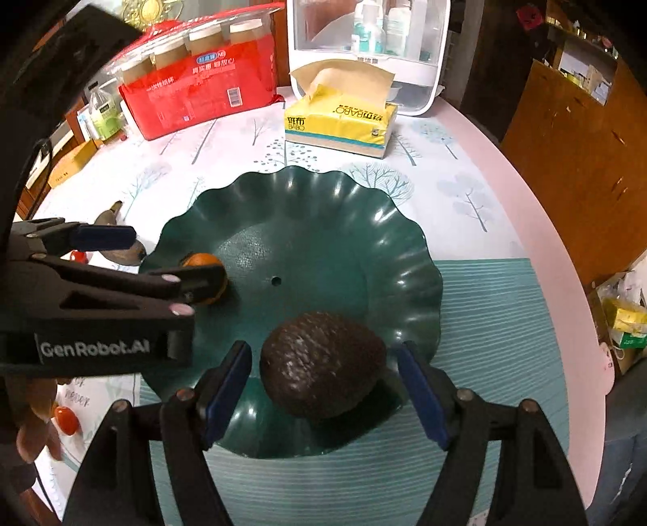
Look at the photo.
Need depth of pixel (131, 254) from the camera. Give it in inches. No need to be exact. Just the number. 7
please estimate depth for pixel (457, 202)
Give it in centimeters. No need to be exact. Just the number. 24
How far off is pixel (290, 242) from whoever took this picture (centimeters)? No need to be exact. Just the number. 20
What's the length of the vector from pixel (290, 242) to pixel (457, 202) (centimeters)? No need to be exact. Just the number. 19
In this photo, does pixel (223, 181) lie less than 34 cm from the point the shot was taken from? yes
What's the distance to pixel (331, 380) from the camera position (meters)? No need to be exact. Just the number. 0.11
